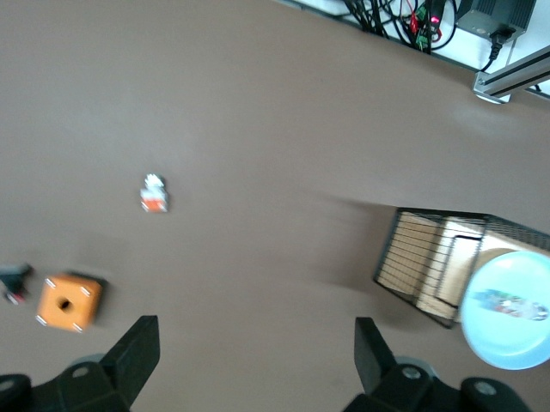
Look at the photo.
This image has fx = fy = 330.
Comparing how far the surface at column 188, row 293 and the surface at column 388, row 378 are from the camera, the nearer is the surface at column 388, row 378.
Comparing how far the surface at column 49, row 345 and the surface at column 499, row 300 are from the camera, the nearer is the surface at column 499, row 300.
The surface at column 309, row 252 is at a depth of 65.3 cm.
